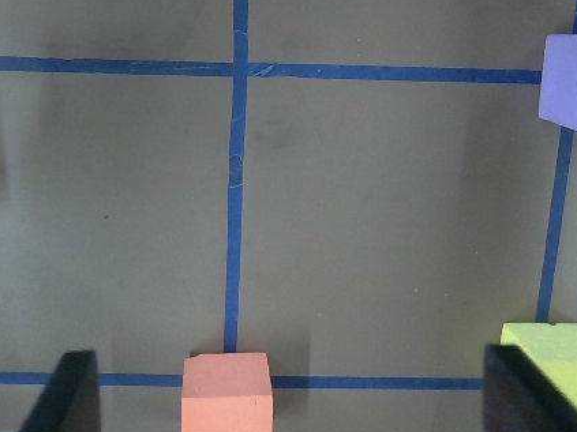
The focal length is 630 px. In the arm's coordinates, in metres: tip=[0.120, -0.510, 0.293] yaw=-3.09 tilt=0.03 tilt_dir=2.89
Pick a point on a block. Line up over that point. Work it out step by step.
Block: at (227, 386)
Going straight down, the gripper lands at: (247, 165)
Offset right in the picture ≈ -0.018 m
Offset up in the picture ≈ -0.148 m
Picture right, in the arm's axes = (cos(yaw), sin(yaw)) = (cos(-3.09), sin(-3.09)) = (-0.999, -0.052)
Picture up, in the arm's axes = (-sin(yaw), cos(yaw)) = (0.052, -0.999)
Move = offset right * picture right + offset up * picture up = -0.018 * (-0.999, -0.052) + (-0.148) * (0.052, -0.999) = (0.010, 0.149) m
New position = tip + move = (0.120, -0.510) + (0.010, 0.149) = (0.130, -0.361) m
Distance to move = sqrt(0.010^2 + 0.149^2) = 0.149 m
Already lined up (within 0.02 m)? 0.149 >= 0.02, so no
